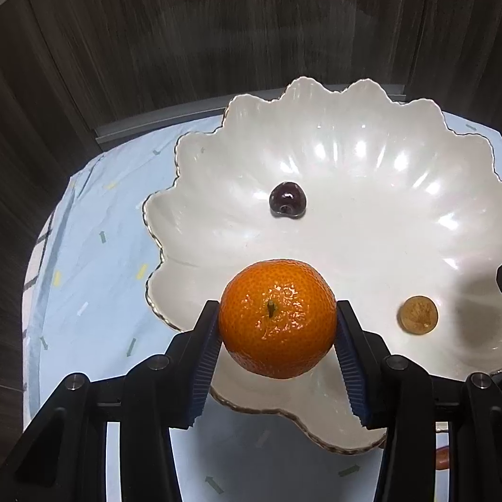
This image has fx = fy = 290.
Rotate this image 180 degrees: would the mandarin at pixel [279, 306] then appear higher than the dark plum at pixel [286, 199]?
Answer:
yes
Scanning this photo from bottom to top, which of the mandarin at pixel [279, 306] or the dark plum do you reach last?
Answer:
the dark plum
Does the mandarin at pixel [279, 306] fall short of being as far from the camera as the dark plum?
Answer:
yes
